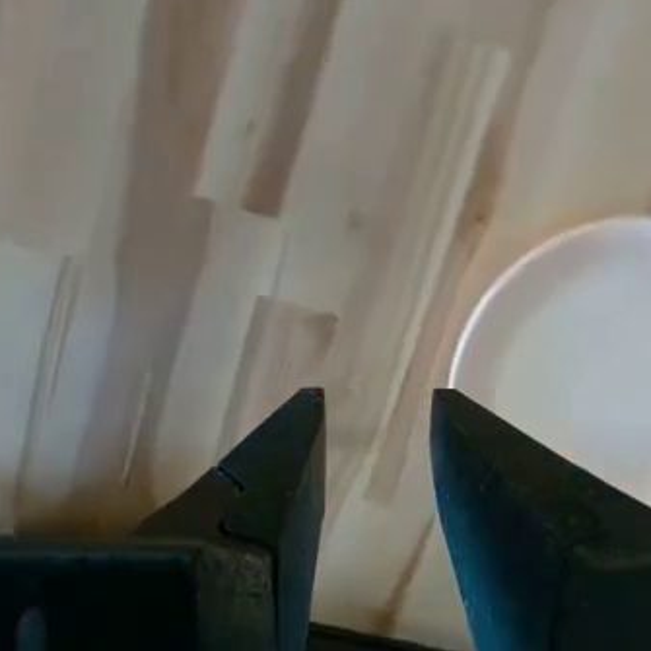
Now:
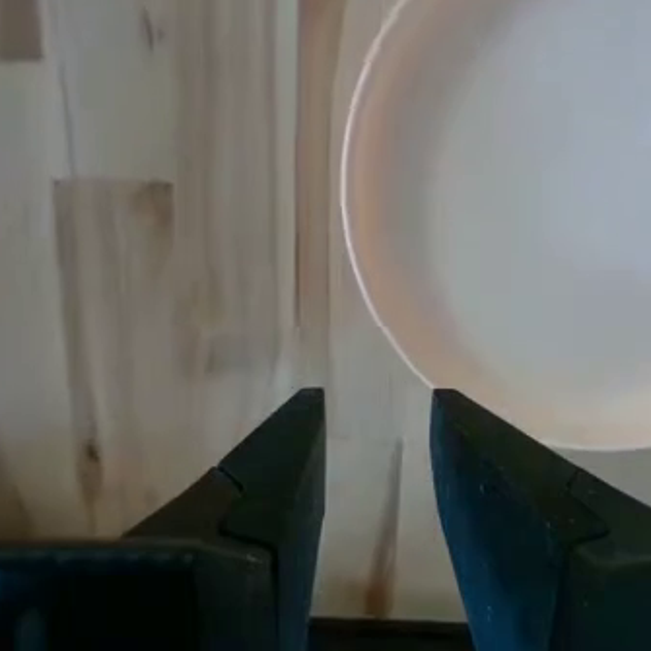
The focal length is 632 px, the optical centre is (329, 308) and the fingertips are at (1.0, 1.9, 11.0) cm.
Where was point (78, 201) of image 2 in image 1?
[271, 313]
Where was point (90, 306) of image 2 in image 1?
[254, 383]
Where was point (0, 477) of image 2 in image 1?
[146, 487]
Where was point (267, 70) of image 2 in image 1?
[421, 265]
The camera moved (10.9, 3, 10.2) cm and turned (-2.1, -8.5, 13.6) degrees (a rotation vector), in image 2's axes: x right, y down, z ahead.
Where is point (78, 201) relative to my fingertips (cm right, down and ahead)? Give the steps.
Match in image 1: (271, 313)
Lens distortion: small
Without the rotation = (271, 313) rotated by (2.1, 8.5, -13.6) degrees = (364, 292)
Disparity in x = 364 - 78 = 286 px
Pixels from centre = 364 - 329 = 35 px
Depth = (focal length * move right - pixels from centre * move ahead) / disparity = (632 * 10.9 - 35 * 10.2) / 286 = (6888.8 - 357) / 286 = 6531.8 / 286 = 22.8 cm
Right of the camera = (x - centre x) * depth / focal length = (78 - 329) * 22.8 / 632 = -9.1 cm
Down from the camera = (y - centre y) * depth / focal length = (201 - 308) * 22.8 / 632 = -3.9 cm
From the fingertips = (right, down, depth) - fingertips = (-9.1, -3.9, 22.8) - (1.0, 1.9, 11.0) = (-10.1, -5.8, 11.8) cm
If I closed now, would that point be between the fingertips? no
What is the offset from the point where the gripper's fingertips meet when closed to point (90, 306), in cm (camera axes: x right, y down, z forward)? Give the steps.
Match in image 1: (254, 383)
Lens distortion: small
Without the rotation = (254, 383) rotated by (2.1, 8.5, -13.6) degrees = (364, 364)
Disparity in x = 364 - 90 = 274 px
Pixels from centre = 364 - 329 = 35 px
Depth = (focal length * move right - pixels from centre * move ahead) / disparity = (632 * 10.9 - 35 * 10.2) / 274 = (6888.8 - 357) / 274 = 6531.8 / 274 = 23.8 cm
Right of the camera = (x - centre x) * depth / focal length = (90 - 329) * 23.8 / 632 = -9.0 cm
Down from the camera = (y - centre y) * depth / focal length = (306 - 308) * 23.8 / 632 = -0.1 cm
From the fingertips = (right, down, depth) - fingertips = (-9.0, -0.1, 23.8) - (1.0, 1.9, 11.0) = (-10.0, -2.0, 12.8) cm
If I closed now, would that point be between the fingertips? no
